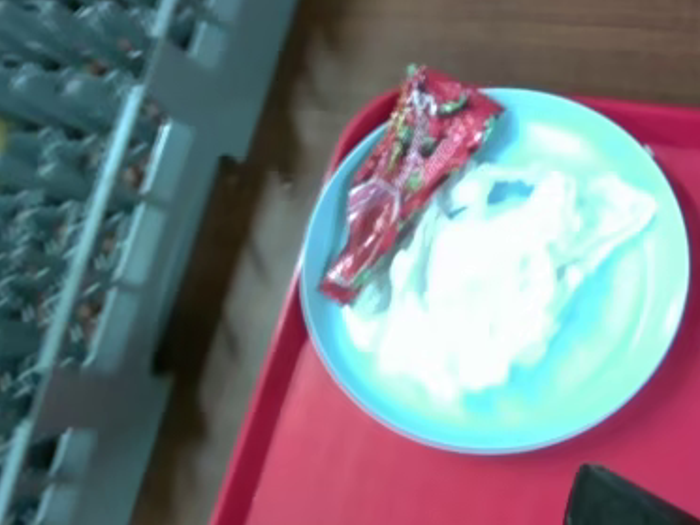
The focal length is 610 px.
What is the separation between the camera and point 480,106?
332 millimetres

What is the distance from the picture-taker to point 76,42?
1.315ft

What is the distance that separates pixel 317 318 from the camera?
13.45 inches

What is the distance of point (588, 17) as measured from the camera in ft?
1.151

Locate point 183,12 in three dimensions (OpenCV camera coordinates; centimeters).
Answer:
(-9.5, -14.2, 33.8)

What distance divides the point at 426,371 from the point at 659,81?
190 mm

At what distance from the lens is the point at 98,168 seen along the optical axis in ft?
1.430

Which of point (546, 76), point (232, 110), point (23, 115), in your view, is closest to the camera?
point (546, 76)

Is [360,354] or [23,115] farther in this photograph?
[23,115]

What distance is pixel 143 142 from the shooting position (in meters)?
0.331

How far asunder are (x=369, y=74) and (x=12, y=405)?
1.077 feet

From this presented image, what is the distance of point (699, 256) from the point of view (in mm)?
306

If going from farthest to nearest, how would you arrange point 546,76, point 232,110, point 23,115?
point 23,115, point 232,110, point 546,76

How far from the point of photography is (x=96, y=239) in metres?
0.314

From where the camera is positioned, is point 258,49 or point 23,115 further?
point 23,115

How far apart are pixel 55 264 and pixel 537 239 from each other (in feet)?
1.067

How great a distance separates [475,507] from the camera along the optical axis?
0.312 metres

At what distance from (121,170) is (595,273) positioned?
24.5cm

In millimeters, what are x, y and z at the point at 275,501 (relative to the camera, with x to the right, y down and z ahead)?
(-43, 137, 346)

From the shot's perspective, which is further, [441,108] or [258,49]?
[258,49]

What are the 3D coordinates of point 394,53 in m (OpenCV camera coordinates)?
(0.026, -0.130, 0.386)

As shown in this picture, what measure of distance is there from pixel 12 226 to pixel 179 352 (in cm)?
18.5

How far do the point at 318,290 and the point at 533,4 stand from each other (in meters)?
0.204
